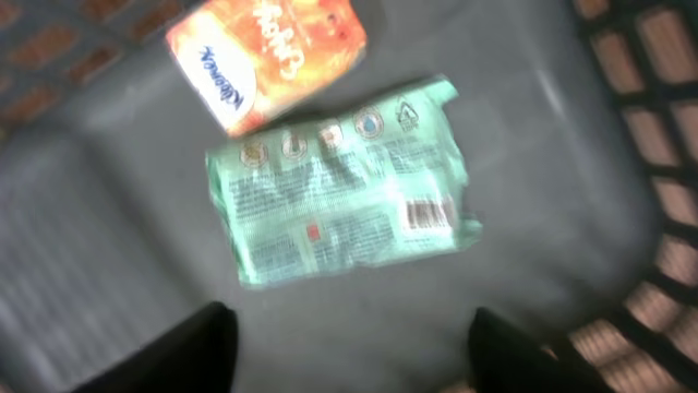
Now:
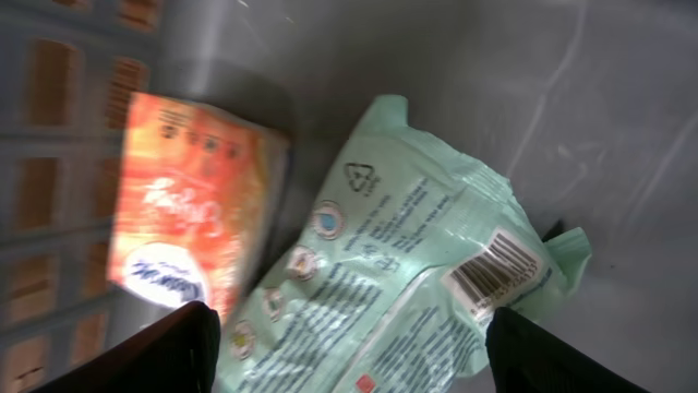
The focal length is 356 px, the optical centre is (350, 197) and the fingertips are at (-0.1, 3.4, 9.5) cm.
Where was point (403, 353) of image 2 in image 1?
[349, 227]
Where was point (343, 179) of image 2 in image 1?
[395, 108]
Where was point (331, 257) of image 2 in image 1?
[352, 146]
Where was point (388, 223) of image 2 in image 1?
[404, 151]
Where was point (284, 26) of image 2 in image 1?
out of view
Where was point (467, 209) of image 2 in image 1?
[444, 174]
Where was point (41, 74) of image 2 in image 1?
out of view
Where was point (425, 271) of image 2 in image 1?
[397, 191]
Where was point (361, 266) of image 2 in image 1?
[365, 164]
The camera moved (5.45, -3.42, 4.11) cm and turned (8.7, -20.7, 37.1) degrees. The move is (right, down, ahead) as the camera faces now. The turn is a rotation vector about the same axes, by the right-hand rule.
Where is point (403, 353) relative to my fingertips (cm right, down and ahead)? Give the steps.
In image 1: (349, 227)
Lens distortion: small
Without the rotation = (349, 227) rotated by (-8.7, 20.7, -37.1) degrees = (515, 234)
Parallax in y = 234 - 353 = -119 px
Pixels from centre = 234 - 197 = 37 px
Depth = (focal length × move down - pixels from centre × move ahead) / parallax = (356 × (-3.42) - 37 × 4.11) / (-119) = (-1217.52 - 152.07) / (-119) = -1369.59 / (-119) = 11.5 cm
Right of the camera = (x - centre x) × depth / focal length = (403 - 350) × 11.5 / 356 = 1.7 cm
Down from the camera = (y - centre y) × depth / focal length = (353 - 197) × 11.5 / 356 = 5.0 cm
From the fingertips = (right, down, depth) - fingertips = (1.7, 5.0, 11.5) - (-0.1, 3.4, 9.5) = (1.8, 1.6, 2.0) cm
Would the fingertips close on that exact spot? no
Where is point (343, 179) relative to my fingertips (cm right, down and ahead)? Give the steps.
In image 1: (395, 108)
Lens distortion: small
Without the rotation = (395, 108) rotated by (-8.7, 20.7, -37.1) degrees = (472, 104)
Parallax in x = 472 - 343 = 129 px
Pixels from centre = 472 - 350 = 122 px
Depth = (focal length × move right - pixels from centre × move ahead) / parallax = (356 × 5.45 - 122 × 4.11) / 129 = (1940.2 - 501.42) / 129 = 1438.78 / 129 = 11.2 cm
Right of the camera = (x - centre x) × depth / focal length = (343 - 350) × 11.2 / 356 = -0.2 cm
Down from the camera = (y - centre y) × depth / focal length = (179 - 197) × 11.2 / 356 = -0.6 cm
From the fingertips = (right, down, depth) - fingertips = (-0.2, -0.6, 11.2) - (-0.1, 3.4, 9.5) = (-0.1, -4.0, 1.7) cm
Would the fingertips close on that exact spot? no
